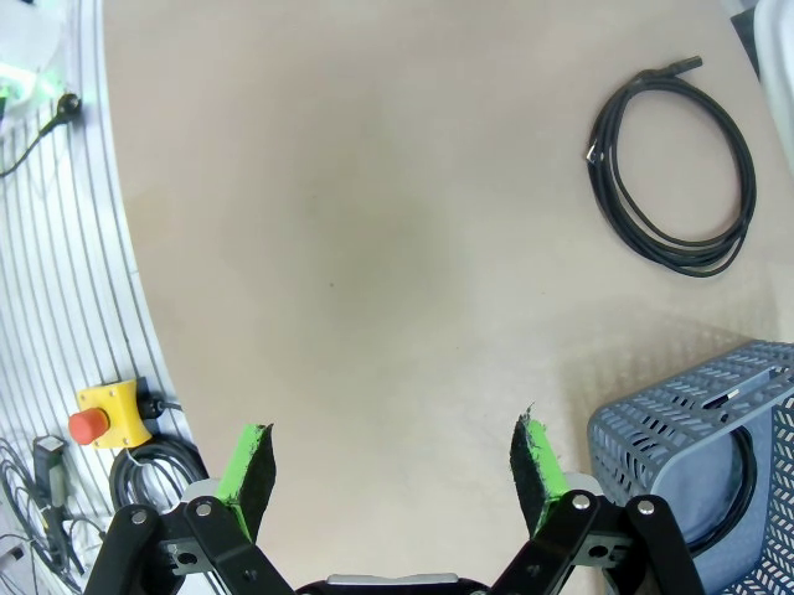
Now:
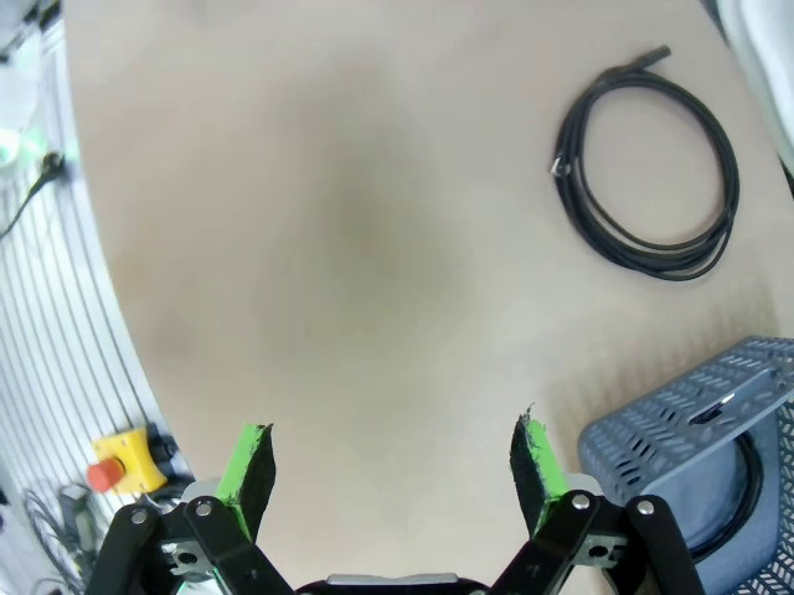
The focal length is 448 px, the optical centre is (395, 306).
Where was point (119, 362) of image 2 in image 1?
[115, 313]
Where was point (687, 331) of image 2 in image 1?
[698, 327]
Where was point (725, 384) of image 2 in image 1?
[734, 377]
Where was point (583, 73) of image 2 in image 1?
[621, 71]
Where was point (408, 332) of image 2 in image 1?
[434, 297]
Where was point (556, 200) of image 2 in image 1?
[588, 185]
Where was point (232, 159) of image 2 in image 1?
[272, 107]
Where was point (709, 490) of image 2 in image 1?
[704, 487]
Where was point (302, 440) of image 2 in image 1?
[311, 400]
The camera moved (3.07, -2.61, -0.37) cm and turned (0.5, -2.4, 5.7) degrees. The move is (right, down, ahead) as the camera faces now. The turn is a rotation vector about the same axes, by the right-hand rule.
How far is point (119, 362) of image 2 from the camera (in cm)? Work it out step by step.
In image 1: (115, 313)
Lens distortion: too large to triangulate
Depth ≈ 49.1 cm
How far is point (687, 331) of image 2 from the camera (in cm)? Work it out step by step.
In image 1: (698, 327)
Lens distortion: too large to triangulate
Depth ≈ 30.6 cm
